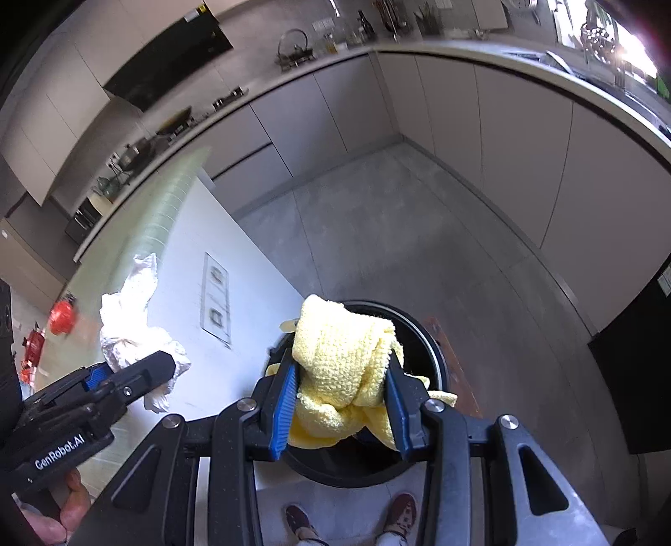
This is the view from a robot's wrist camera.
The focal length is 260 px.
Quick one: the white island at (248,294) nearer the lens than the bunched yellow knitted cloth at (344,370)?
no
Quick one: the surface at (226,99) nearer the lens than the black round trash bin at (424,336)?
no
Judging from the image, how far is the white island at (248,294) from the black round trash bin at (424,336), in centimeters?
46.4 cm
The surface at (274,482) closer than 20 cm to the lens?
no
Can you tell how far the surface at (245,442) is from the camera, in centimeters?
6.3 cm
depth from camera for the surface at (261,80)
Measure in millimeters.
1359 mm
